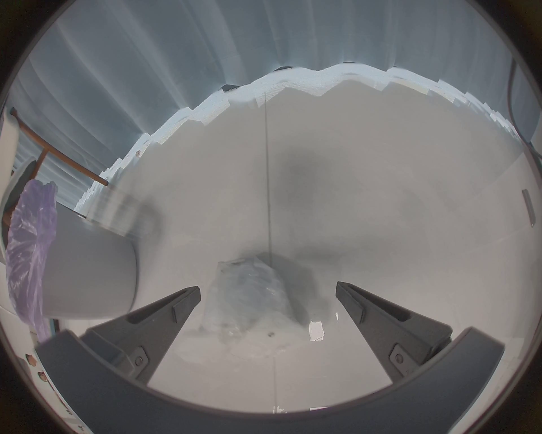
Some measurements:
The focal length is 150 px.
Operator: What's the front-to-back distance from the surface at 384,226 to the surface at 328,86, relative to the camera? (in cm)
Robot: 13 centimetres
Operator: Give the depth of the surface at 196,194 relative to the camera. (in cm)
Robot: 24 centimetres
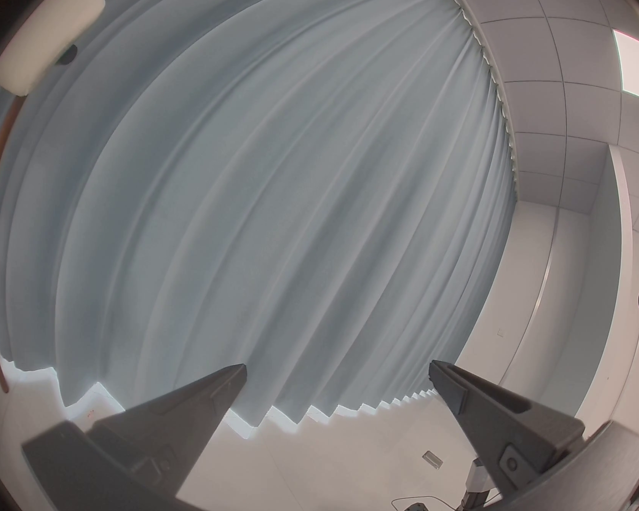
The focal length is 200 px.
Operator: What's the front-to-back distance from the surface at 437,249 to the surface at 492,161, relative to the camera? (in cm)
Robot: 24 centimetres
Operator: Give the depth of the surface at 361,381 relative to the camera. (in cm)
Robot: 85 centimetres
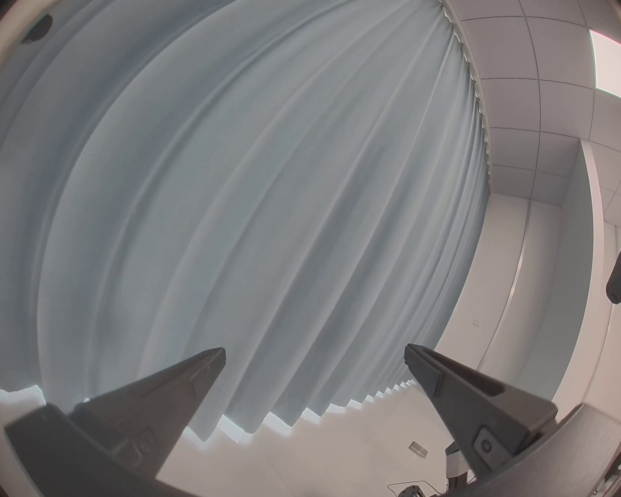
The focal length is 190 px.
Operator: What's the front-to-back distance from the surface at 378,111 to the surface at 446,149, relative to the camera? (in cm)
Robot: 38 centimetres
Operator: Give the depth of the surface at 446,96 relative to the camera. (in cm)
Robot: 73 centimetres
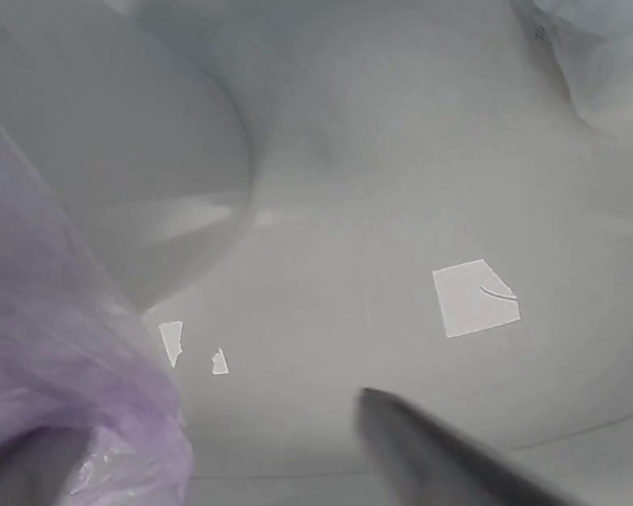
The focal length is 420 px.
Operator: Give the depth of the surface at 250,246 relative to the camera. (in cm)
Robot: 28 centimetres
